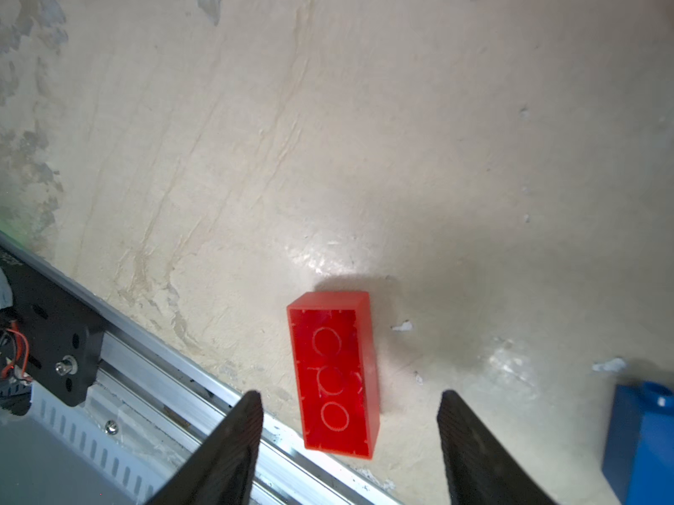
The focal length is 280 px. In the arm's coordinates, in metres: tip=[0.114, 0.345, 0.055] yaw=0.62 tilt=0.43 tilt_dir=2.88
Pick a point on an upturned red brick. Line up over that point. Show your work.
Upturned red brick: at (334, 350)
Spot straight below the gripper: (369, 371)
Gap right in the image ≈ -0.014 m
Gap up in the image ≈ 0.008 m
Image right, in the arm's axes = (cos(yaw), sin(yaw)) = (cos(0.62), sin(0.62)) = (0.814, 0.581)
Image up, in the arm's axes = (-sin(yaw), cos(yaw)) = (-0.581, 0.814)
Move = gap right × image right + gap up × image up = -0.014 × (0.814, 0.581) + 0.008 × (-0.581, 0.814) = (-0.016, -0.002) m
New position = tip + move = (0.114, 0.345) + (-0.016, -0.002) = (0.098, 0.343) m
Distance to move = √((-0.016)² + (-0.002)²) = 0.016 m
Lined up before moving (within 0.02 m)? 0.016 < 0.02, so yes
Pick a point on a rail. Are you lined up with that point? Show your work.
Rail: at (160, 370)
Spot straight below the gripper: (369, 371)
Gap right in the image ≈ -0.143 m
Gap up in the image ≈ -0.035 m
Image right, in the arm's axes = (cos(yaw), sin(yaw)) = (cos(0.62), sin(0.62)) = (0.814, 0.581)
Image up, in the arm's axes = (-sin(yaw), cos(yaw)) = (-0.581, 0.814)
Move = gap right × image right + gap up × image up = -0.143 × (0.814, 0.581) + (-0.035) × (-0.581, 0.814) = (-0.096, -0.112) m
New position = tip + move = (0.114, 0.345) + (-0.096, -0.112) = (0.018, 0.233) m
Distance to move = √((-0.096)² + (-0.112)²) = 0.148 m
Lined up (within 0.02 m)? 0.148 ≥ 0.02, so no
